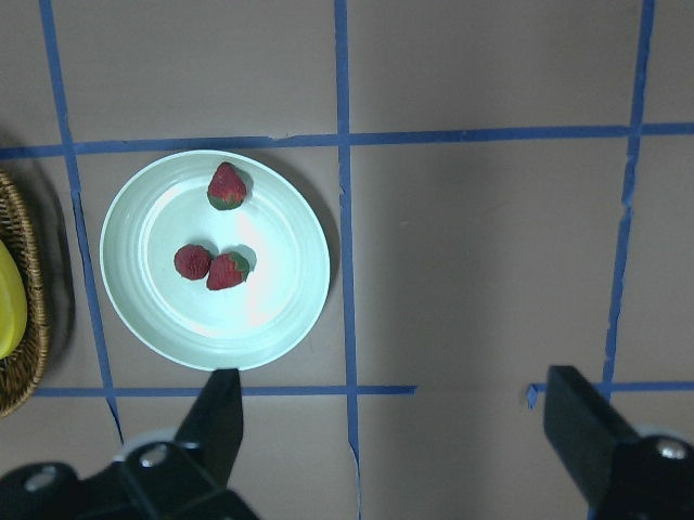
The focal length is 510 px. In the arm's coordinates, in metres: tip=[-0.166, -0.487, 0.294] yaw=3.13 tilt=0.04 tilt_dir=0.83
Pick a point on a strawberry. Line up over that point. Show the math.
Strawberry: at (225, 190)
Going straight down, the gripper lands at: (383, 225)
Offset right in the image: about -0.126 m
Offset up in the image: about 0.036 m
Image right, in the arm's axes = (cos(yaw), sin(yaw)) = (cos(3.13), sin(3.13)) = (-1.000, 0.012)
Image up, in the arm's axes = (-sin(yaw), cos(yaw)) = (-0.012, -1.000)
Move = offset right * image right + offset up * image up = -0.126 * (-1.000, 0.012) + 0.036 * (-0.012, -1.000) = (0.126, -0.038) m
Goal = tip + move = (-0.166, -0.487) + (0.126, -0.038) = (-0.040, -0.525) m
Length of the move = sqrt(0.126^2 + (-0.038)^2) = 0.132 m
Lined up before the move (within 0.02 m)? 0.132 >= 0.02, so no
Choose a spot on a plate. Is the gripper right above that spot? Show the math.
Plate: at (244, 325)
Going straight down, the gripper lands at: (383, 225)
Offset right in the image: about -0.127 m
Offset up in the image: about -0.090 m
Image right, in the arm's axes = (cos(yaw), sin(yaw)) = (cos(3.13), sin(3.13)) = (-1.000, 0.012)
Image up, in the arm's axes = (-sin(yaw), cos(yaw)) = (-0.012, -1.000)
Move = offset right * image right + offset up * image up = -0.127 * (-1.000, 0.012) + (-0.090) * (-0.012, -1.000) = (0.128, 0.088) m
Goal = tip + move = (-0.166, -0.487) + (0.128, 0.088) = (-0.038, -0.399) m
Length of the move = sqrt(0.128^2 + 0.088^2) = 0.155 m
Lined up (within 0.02 m)? 0.155 >= 0.02, so no
